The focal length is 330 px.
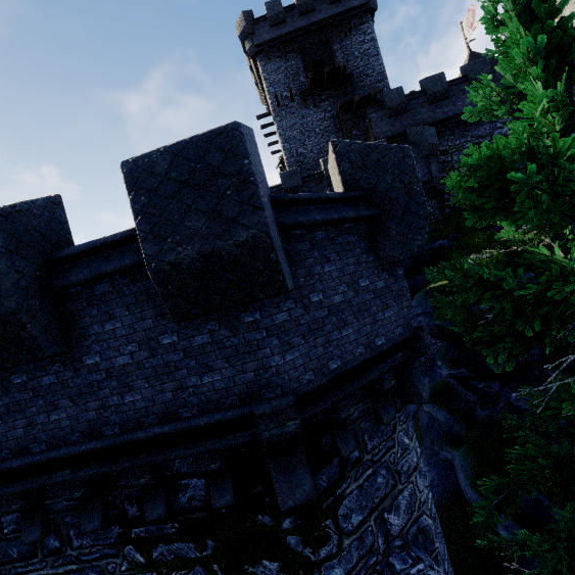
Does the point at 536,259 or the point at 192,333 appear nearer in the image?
the point at 192,333

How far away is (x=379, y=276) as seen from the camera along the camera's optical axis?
5489 millimetres

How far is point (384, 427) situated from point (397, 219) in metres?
3.56

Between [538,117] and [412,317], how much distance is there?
11.0 feet

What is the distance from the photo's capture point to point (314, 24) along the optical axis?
27.2 meters

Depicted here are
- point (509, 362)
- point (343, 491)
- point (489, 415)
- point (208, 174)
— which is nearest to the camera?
point (208, 174)

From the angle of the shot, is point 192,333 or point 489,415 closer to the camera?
point 192,333

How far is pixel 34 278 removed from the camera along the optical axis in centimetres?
395

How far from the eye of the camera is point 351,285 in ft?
16.5

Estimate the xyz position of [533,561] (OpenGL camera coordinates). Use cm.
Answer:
(726, -808, -967)

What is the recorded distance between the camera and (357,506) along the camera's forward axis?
4985mm

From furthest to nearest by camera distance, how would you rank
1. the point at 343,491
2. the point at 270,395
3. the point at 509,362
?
the point at 509,362, the point at 343,491, the point at 270,395

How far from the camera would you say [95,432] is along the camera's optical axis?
4.24 m

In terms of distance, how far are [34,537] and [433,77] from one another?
100 feet

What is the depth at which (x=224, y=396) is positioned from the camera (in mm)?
4061

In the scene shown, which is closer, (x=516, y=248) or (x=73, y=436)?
(x=73, y=436)

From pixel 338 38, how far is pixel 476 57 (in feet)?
76.7

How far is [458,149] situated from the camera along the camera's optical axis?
2490cm

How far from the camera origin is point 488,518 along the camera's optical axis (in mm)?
4147

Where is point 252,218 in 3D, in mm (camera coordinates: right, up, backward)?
(-349, 692, -3262)

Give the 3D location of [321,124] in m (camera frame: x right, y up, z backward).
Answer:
(2.81, 13.73, -27.72)

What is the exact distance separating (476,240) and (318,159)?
16.3 meters

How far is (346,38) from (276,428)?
32.8 metres
